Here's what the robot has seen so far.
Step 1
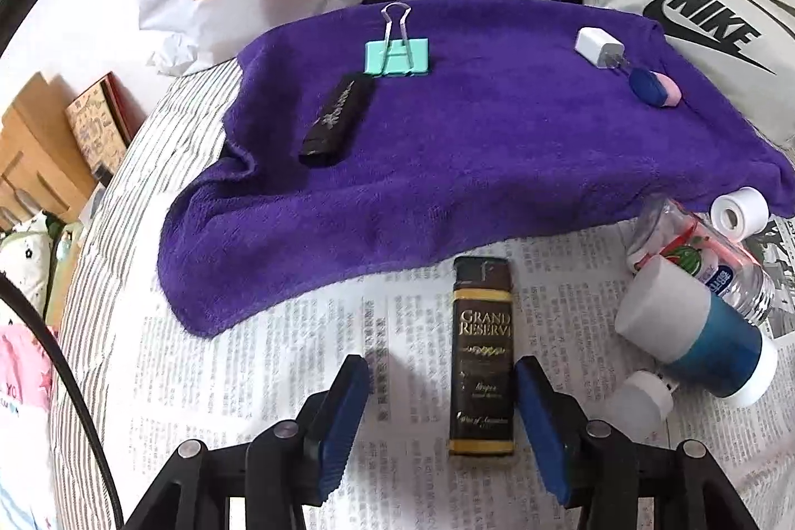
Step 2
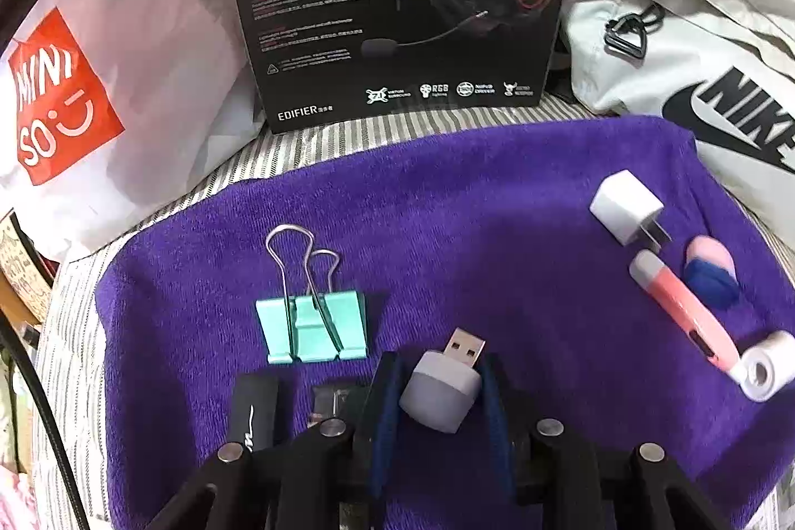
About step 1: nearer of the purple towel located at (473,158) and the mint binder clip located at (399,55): The purple towel.
